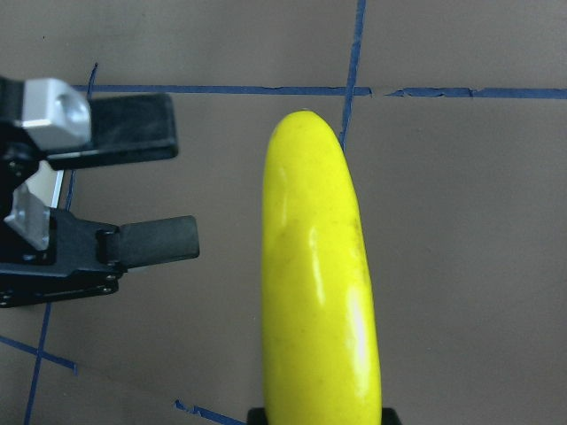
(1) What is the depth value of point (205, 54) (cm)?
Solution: around 54.5 cm
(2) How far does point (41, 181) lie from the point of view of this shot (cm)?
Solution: around 62.9 cm
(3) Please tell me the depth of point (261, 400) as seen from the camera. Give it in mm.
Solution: around 464 mm
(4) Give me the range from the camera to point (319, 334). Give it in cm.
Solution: around 12.1 cm
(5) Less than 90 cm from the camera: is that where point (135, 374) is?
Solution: yep
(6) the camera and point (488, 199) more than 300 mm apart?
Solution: yep
